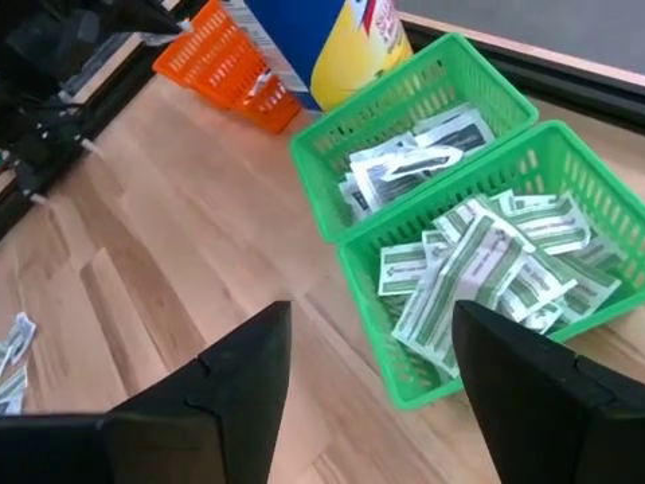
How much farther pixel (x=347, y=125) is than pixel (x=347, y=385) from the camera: 5.4 cm.
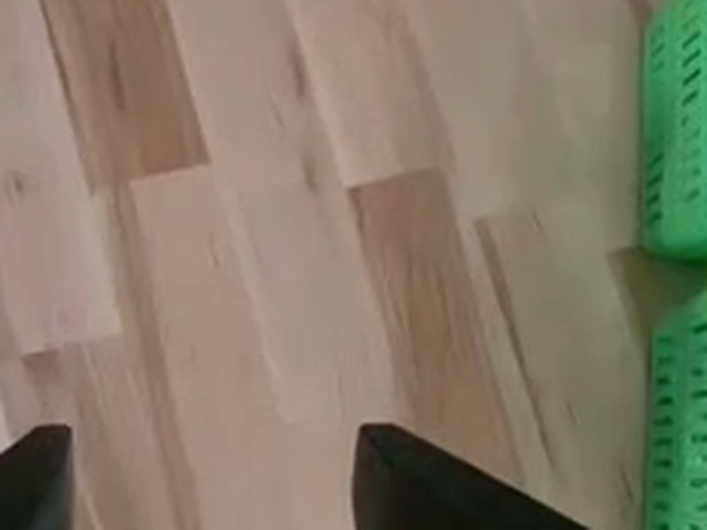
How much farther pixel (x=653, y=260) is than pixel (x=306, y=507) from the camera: 6.6 cm.
